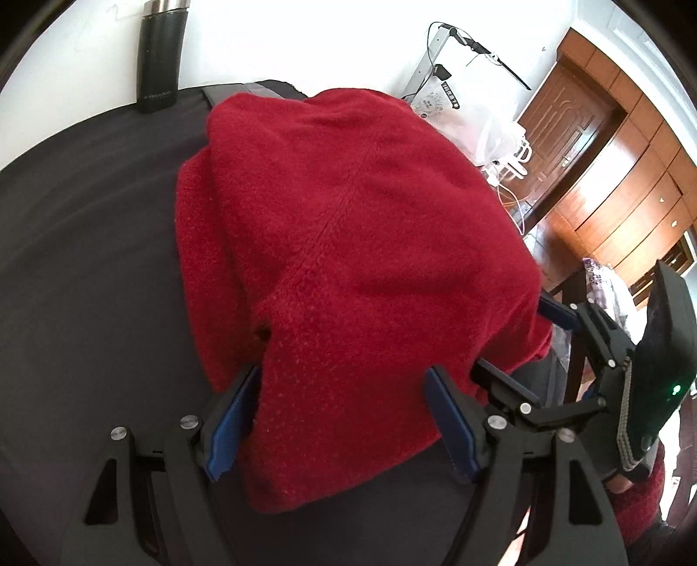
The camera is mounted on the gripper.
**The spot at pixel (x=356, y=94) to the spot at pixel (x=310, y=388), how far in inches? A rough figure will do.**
About 9 inches apart.

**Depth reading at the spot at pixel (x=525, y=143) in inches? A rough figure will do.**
46 inches from the camera.

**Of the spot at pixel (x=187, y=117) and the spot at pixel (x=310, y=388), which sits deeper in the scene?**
I'd go with the spot at pixel (x=187, y=117).

